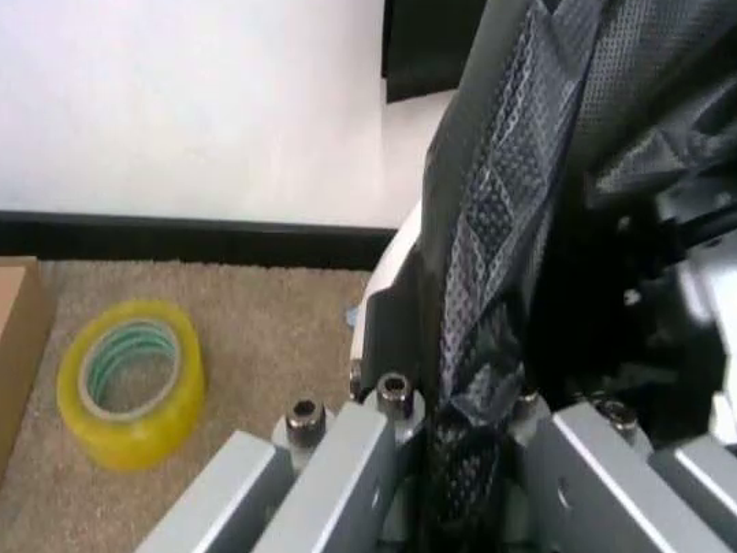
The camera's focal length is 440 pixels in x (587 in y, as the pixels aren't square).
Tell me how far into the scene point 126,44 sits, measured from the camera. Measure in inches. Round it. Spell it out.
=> Sixteen inches
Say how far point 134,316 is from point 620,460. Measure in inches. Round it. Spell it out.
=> Nineteen inches
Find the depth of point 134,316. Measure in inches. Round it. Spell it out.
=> Eighteen inches
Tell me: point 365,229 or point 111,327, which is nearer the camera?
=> Point 111,327
